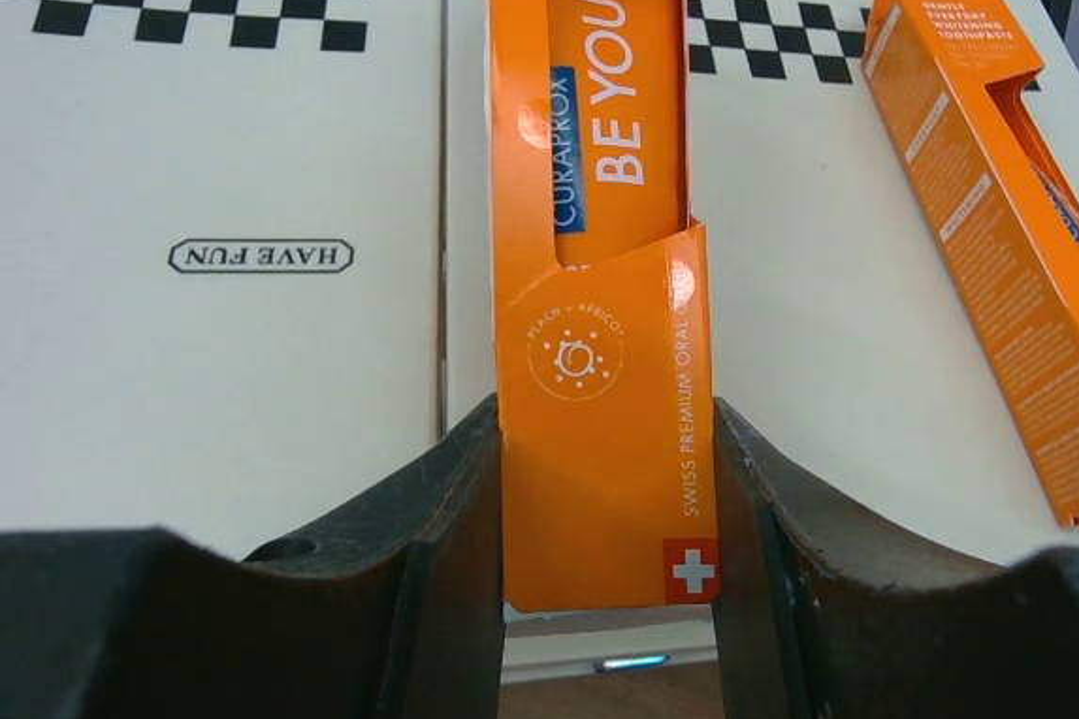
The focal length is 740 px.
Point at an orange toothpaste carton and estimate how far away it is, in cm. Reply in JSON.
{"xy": [599, 249], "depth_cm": 13.1}
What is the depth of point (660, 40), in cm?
14.0
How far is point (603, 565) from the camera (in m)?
0.119
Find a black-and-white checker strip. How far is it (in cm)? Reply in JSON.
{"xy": [211, 0], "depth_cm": 21.0}
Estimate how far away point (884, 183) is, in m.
0.228
